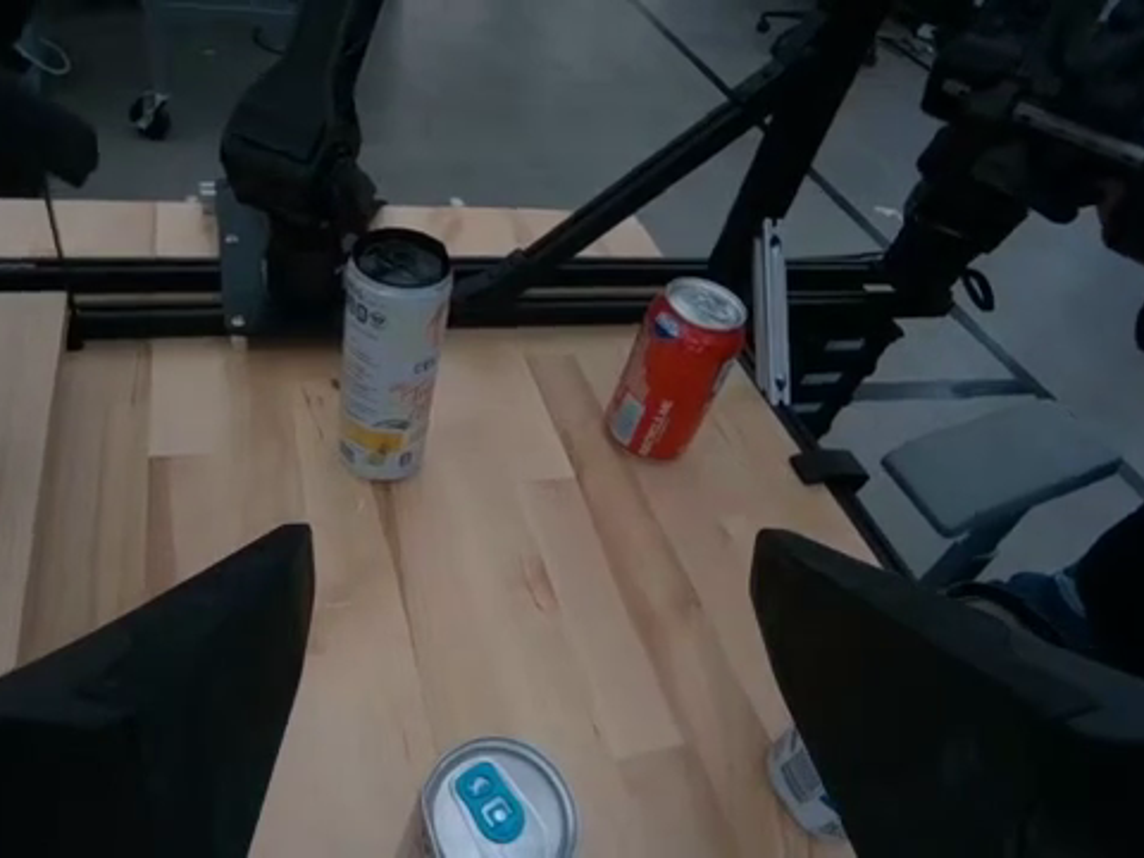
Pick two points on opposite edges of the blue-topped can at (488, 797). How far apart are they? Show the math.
Physical size ≈ 4.9 cm
Edge pixels: (420, 797), (570, 797)
Apparent size = 570 − 420 = 150 px
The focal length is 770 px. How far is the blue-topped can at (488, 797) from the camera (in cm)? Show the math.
Depth = focal length × physical size ÷ apparent size = 770 × 4.9 ÷ 150 = 25.2 cm
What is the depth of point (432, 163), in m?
2.50
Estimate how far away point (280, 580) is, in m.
0.09
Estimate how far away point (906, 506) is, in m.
0.62
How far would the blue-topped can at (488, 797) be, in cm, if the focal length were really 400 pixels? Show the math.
Depth = focal length × physical size ÷ apparent size = 400 × 4.9 ÷ 150 = 13.1 cm
